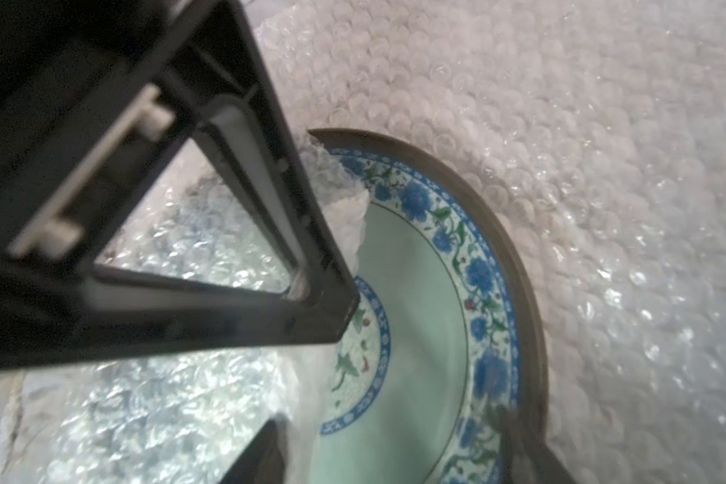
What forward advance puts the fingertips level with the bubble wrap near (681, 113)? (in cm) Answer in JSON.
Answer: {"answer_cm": 8.0}
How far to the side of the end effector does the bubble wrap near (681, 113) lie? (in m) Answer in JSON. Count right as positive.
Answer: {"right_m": 0.106}
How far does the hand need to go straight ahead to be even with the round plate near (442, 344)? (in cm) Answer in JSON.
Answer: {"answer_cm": 3.2}
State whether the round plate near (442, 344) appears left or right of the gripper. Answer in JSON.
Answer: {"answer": "right"}
